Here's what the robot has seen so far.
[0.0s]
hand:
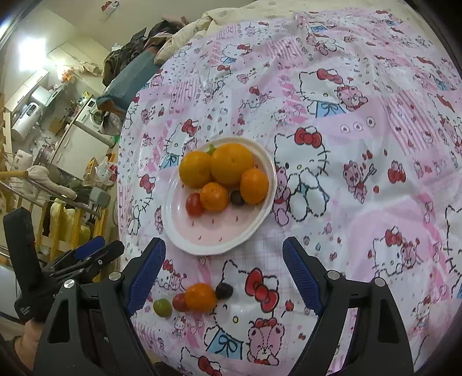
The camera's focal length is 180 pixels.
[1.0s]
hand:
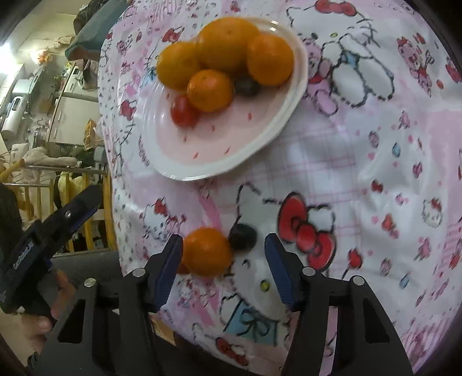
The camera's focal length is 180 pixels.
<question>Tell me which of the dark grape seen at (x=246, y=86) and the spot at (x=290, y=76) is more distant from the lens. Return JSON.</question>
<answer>{"value": "dark grape seen at (x=246, y=86)"}</answer>
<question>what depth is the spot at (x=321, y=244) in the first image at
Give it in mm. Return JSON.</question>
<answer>{"value_mm": 171}</answer>
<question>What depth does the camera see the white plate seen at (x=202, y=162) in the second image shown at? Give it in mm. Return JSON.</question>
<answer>{"value_mm": 155}</answer>
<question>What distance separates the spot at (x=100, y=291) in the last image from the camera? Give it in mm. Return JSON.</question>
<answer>{"value_mm": 60}</answer>
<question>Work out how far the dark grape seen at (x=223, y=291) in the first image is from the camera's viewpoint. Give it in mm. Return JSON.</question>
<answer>{"value_mm": 207}</answer>
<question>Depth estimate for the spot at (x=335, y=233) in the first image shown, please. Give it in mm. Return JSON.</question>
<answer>{"value_mm": 167}</answer>
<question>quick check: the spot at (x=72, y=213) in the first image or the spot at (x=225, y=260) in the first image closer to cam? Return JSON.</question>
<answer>{"value": "spot at (x=225, y=260) in the first image"}</answer>
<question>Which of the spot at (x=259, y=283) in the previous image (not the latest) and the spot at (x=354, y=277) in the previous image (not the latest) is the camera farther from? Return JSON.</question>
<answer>{"value": "spot at (x=259, y=283) in the previous image (not the latest)"}</answer>
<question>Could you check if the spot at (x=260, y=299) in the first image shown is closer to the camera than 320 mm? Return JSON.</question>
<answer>{"value": true}</answer>
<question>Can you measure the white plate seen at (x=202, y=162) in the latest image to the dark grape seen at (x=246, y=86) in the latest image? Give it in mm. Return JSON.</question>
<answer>{"value_mm": 78}</answer>
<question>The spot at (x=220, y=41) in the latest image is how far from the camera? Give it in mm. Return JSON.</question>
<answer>{"value_mm": 111}</answer>
